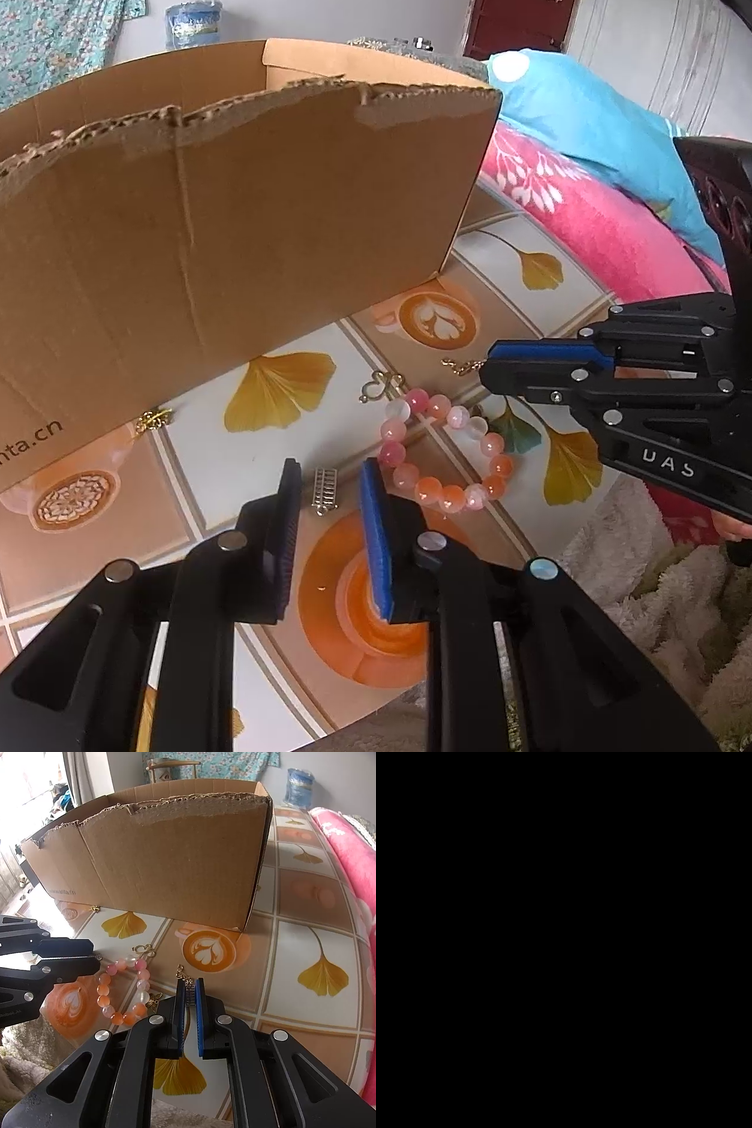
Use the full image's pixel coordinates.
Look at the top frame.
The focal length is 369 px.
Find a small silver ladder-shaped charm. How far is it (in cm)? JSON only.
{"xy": [324, 490], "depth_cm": 12.7}
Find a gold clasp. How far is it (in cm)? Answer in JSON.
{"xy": [379, 387], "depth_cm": 15.3}
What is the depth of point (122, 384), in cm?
11.6
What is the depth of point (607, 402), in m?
0.101
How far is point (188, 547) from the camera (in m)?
0.111
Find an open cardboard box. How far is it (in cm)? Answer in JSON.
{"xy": [155, 268], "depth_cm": 9.1}
